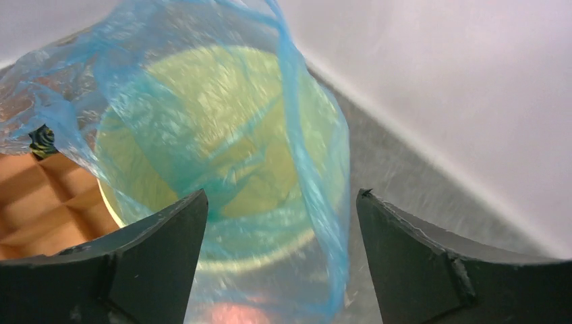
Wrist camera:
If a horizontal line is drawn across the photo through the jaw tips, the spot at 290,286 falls below it.
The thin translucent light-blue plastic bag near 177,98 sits 21.0 centimeters from the gripper's fingertips.
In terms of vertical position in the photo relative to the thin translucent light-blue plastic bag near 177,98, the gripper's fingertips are further down.
